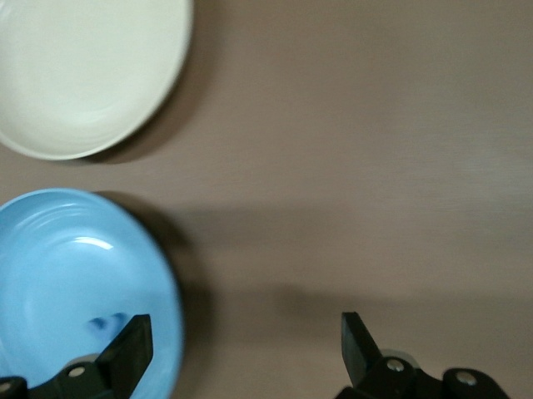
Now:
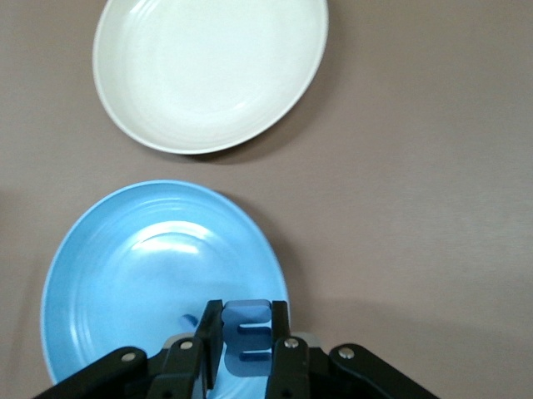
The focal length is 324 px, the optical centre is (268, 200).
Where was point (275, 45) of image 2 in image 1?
[149, 29]
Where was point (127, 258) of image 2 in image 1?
[33, 270]
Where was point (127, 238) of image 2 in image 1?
[30, 250]
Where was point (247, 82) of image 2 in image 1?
[128, 73]
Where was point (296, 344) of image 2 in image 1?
on the gripper
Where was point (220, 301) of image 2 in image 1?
on the gripper
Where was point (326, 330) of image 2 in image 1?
[227, 320]
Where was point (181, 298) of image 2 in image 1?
[89, 302]
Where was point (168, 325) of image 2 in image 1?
[81, 330]
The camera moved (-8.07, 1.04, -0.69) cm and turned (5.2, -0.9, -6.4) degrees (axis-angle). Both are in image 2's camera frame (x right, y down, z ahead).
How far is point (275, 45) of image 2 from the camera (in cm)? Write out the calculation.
Match in image 1: (149, 29)
Lens distortion: small
Without the rotation = (149, 29) rotated by (-5.2, 0.9, 6.4) degrees = (177, 55)
Shift in x = 177 - 275 = -98 px
Pixels from centre = 177 - 268 = -91 px
Depth = (focal length * move right - pixels from centre * move ahead) / shift = (324 * (-8.07) - (-91) * (-0.69)) / (-98) = (-2614.68 - 62.79) / (-98) = -2677.47 / (-98) = 27.3 cm
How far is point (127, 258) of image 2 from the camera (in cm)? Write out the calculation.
Match in image 1: (33, 270)
Lens distortion: small
Without the rotation = (33, 270) rotated by (-5.2, 0.9, 6.4) degrees = (28, 274)
Shift in x = 28 - 127 = -99 px
Pixels from centre = 28 - 268 = -240 px
Depth = (focal length * move right - pixels from centre * move ahead) / shift = (324 * (-8.07) - (-240) * (-0.69)) / (-99) = (-2614.68 - 165.6) / (-99) = -2780.28 / (-99) = 28.1 cm
